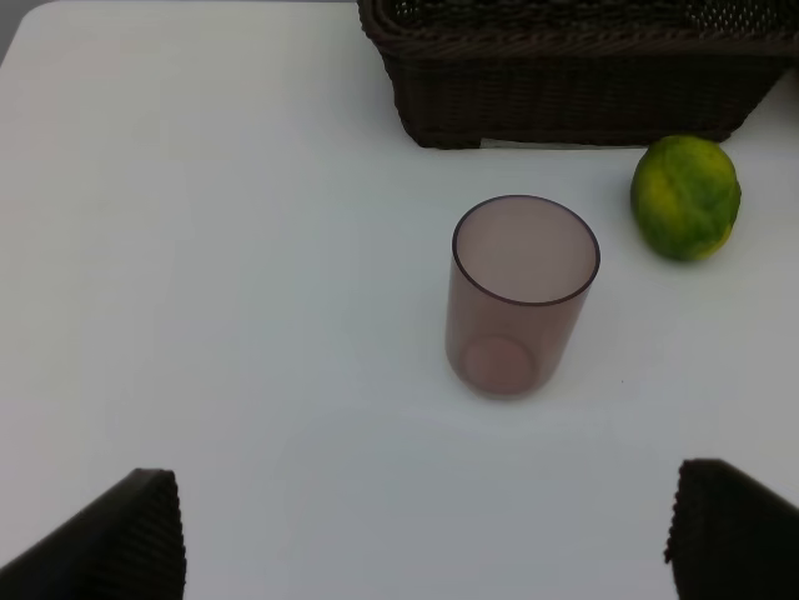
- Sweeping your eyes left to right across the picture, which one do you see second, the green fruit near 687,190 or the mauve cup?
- The green fruit
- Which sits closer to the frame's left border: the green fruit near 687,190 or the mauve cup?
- The mauve cup
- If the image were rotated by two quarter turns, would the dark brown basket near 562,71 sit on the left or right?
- Left
